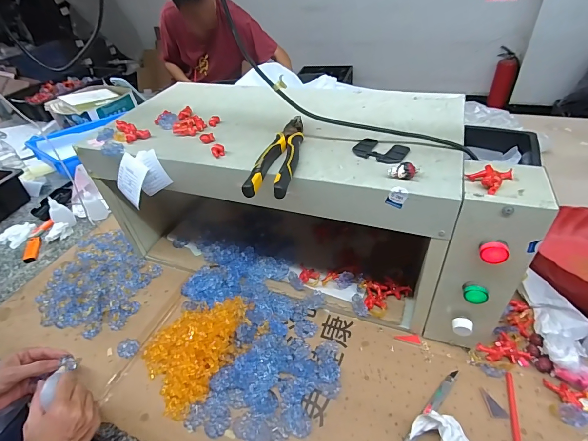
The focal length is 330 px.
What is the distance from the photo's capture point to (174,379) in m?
0.50

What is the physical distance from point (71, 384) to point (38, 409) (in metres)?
0.04

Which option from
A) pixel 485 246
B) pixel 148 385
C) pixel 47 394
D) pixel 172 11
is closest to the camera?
pixel 485 246

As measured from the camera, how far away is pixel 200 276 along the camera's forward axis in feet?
2.08

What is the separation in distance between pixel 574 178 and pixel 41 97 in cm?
209.8

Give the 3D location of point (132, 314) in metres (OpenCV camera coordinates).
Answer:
(-0.301, 0.177, 0.619)

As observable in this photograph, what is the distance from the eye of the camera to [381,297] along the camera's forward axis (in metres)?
0.56

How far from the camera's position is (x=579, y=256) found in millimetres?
586

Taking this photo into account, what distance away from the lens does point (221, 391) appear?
48.5 cm

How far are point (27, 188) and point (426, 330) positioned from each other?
1.13m

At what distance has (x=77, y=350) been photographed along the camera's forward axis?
0.57m

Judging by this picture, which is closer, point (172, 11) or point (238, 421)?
point (238, 421)

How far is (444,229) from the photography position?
38.3 centimetres

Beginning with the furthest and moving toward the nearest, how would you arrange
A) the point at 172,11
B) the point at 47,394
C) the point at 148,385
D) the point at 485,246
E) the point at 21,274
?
1. the point at 172,11
2. the point at 21,274
3. the point at 148,385
4. the point at 47,394
5. the point at 485,246

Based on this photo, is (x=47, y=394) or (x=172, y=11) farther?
(x=172, y=11)

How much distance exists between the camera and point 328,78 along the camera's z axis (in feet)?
3.99

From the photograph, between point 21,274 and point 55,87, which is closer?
point 21,274

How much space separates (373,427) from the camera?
0.44 m

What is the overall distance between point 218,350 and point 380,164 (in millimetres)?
366

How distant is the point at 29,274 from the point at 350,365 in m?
0.73

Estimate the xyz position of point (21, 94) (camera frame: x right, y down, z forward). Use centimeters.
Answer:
(-128.5, -59.2, 156.1)

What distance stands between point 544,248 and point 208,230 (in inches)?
25.33

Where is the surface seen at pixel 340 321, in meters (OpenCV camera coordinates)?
(0.080, 0.173, 0.567)
